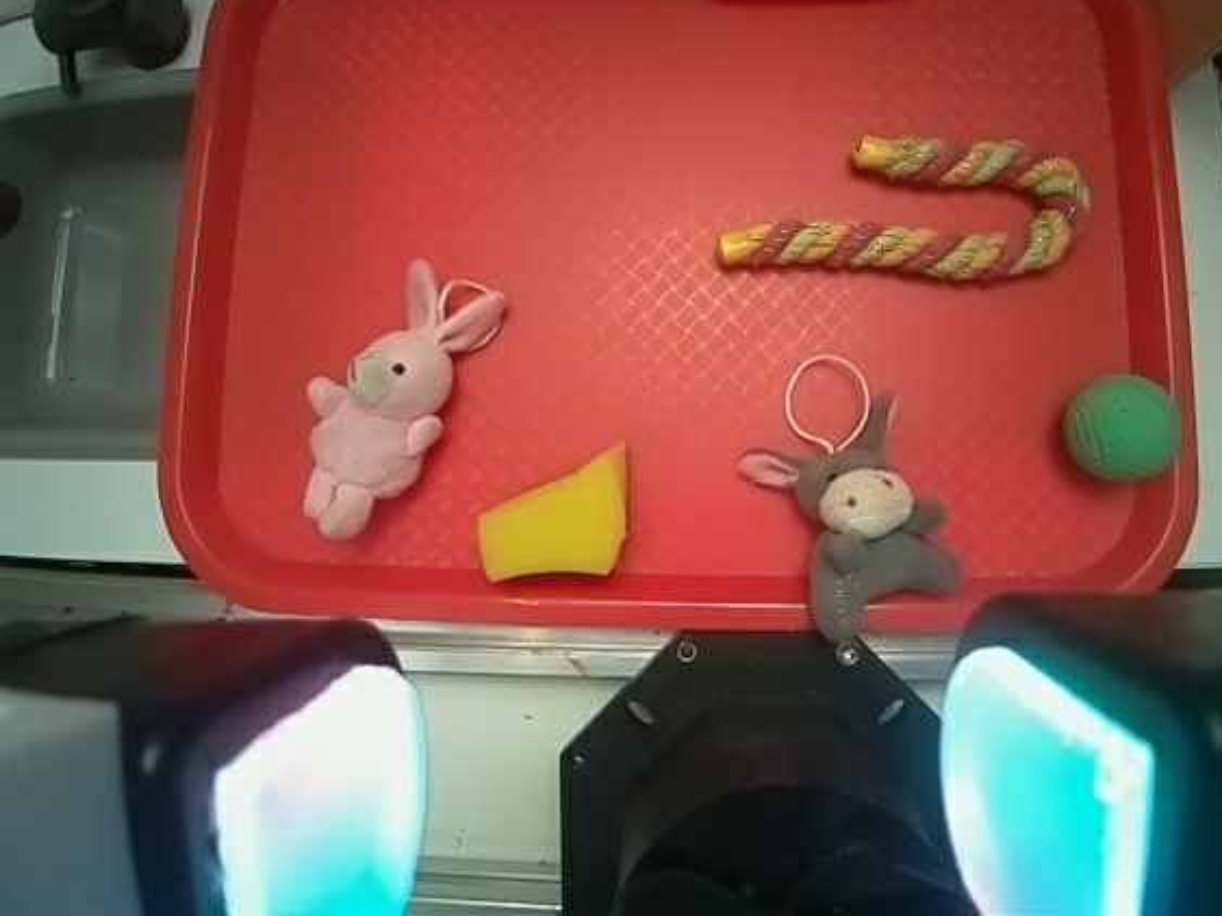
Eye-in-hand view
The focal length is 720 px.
Find which of the green ball at <1123, 424> and the tray at <652, 116> lies farther from the camera.

tray

What depth does the camera see the pink bunny at <389, 398> at? (in inches) Just the number.

10.3

how far is it the yellow sponge wedge at <561, 522> to the grey mouse toy at <869, 517>
(in inches) Just the number.

4.3

Would a 0.8 inches slot accommodate the green ball at <1123, 424> widthwise? Answer yes or no.

No.

What's the camera's distance to the yellow sponge wedge at <561, 522>? (in inches) Just the number.

10.3

